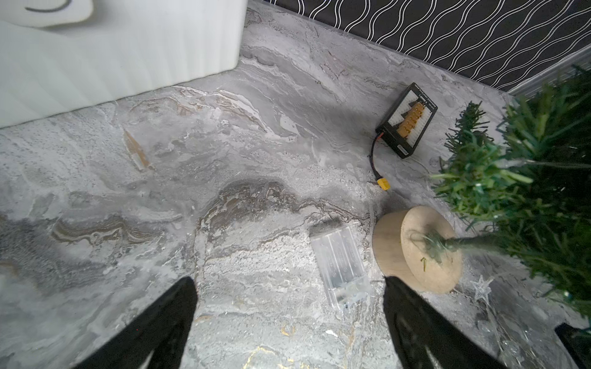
how far sideways is the black connector board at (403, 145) from the tool tip
Answer in centimeters. A rough figure will do. Answer in a sentence.

To line the gripper up with the black connector board, it needs to move 18 centimetres right.

How much more forward travel do the fingers need to be level with the black connector board in centimeters? A rough figure will do. Answer in a sentence.

Projected onto the approach axis, the distance from the fingertips to the black connector board comes to 26 centimetres.

